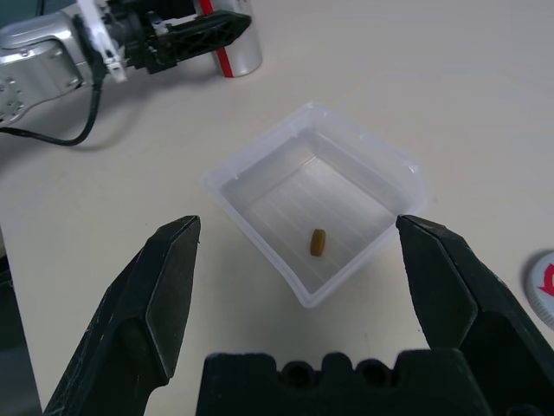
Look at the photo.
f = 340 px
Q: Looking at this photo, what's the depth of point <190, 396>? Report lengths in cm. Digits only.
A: 20.6
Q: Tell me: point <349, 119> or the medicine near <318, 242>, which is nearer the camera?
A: medicine near <318, 242>
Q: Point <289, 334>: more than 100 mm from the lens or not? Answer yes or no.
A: yes
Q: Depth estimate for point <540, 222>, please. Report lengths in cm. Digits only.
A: 23.1
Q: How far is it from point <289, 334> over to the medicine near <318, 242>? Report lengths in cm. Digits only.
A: 6.6
